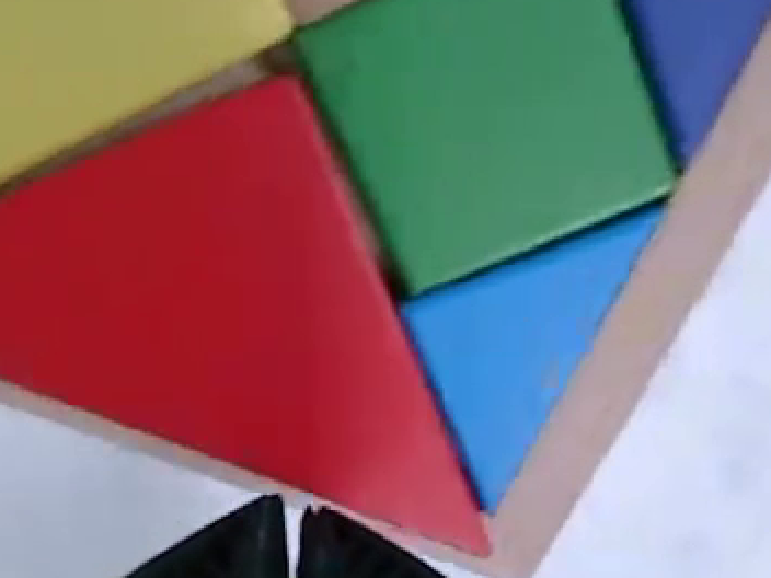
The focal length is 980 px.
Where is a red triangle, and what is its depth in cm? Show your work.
Pixel: (178, 287)
Endpoints: (139, 428), (268, 81)
Span in the image = √((268 - 139)² + (428 - 81)²) = 370 px
Physical span ≈ 5.1 cm
Distance = focal length × physical span / span in the image = 980 × 5.1 / 370 = 13.5 cm
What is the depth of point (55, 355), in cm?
13.6
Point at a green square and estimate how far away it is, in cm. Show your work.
Pixel: (480, 90)
Endpoints: (347, 157), (632, 44)
Span in the image = √((632 - 347)² + (157 - 44)²) = 307 px
Physical span ≈ 3.6 cm
Distance = focal length × physical span / span in the image = 980 × 3.6 / 307 = 11.5 cm
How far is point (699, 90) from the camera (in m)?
0.118
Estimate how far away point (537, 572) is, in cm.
15.3
